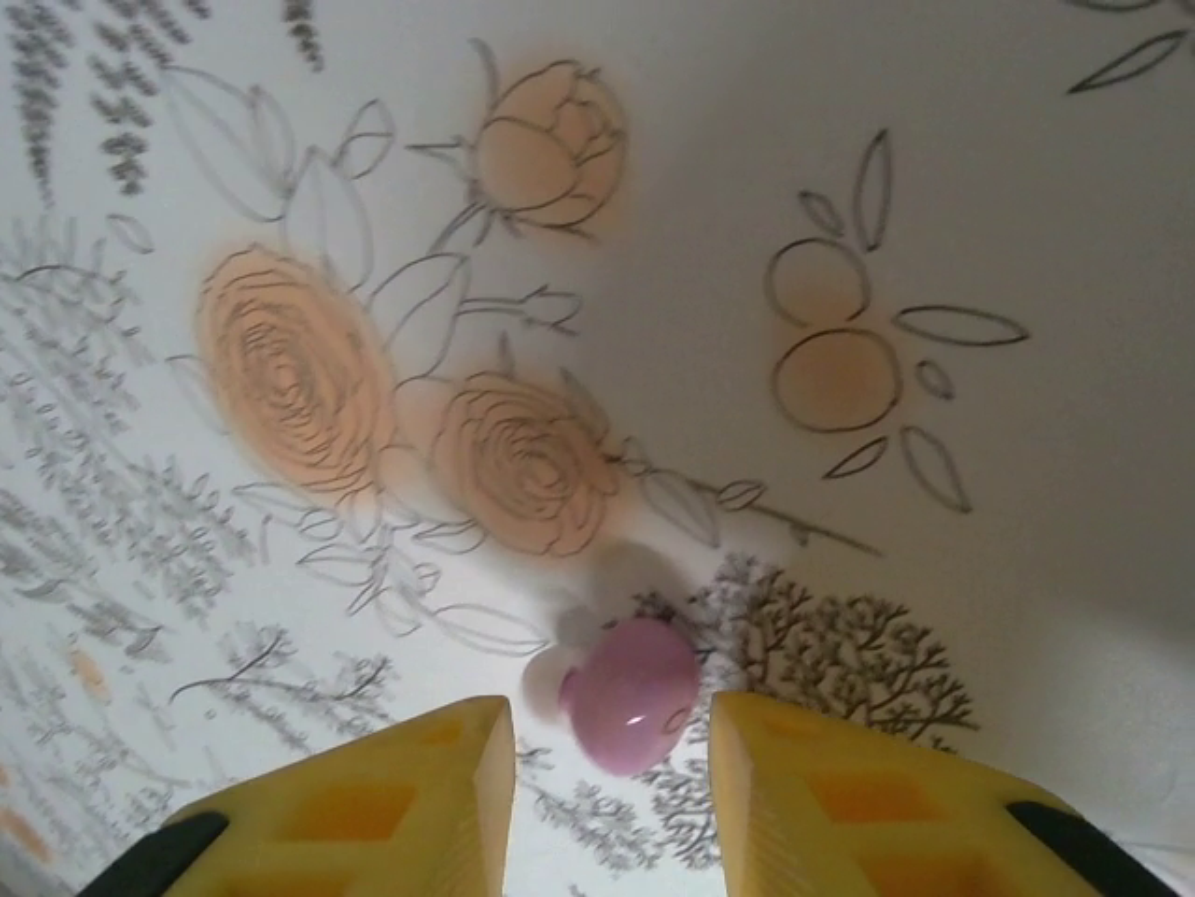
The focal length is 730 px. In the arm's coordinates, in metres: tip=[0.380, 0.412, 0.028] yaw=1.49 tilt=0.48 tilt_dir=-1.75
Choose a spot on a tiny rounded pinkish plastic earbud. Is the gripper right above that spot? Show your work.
Tiny rounded pinkish plastic earbud: pixel (628, 699)
Going straight down, the gripper lands at: (612, 725)
Offset right in the image ~ 0.002 m
Offset up in the image ~ 0.004 m
Image right, in the arm's axes = (cos(yaw), sin(yaw)) = (cos(1.49), sin(1.49)) = (0.081, 0.997)
Image up, in the arm's axes = (-sin(yaw), cos(yaw)) = (-0.997, 0.081)
Move = offset right * image right + offset up * image up = 0.002 * (0.081, 0.997) + 0.004 * (-0.997, 0.081) = (-0.004, 0.002) m
Target = tip + move = (0.380, 0.412) + (-0.004, 0.002) = (0.376, 0.414) m
Length of the move = sqrt((-0.004)**2 + 0.002**2) = 0.004 m
Lined up (within 0.02 m)? 0.004 < 0.02, so yes
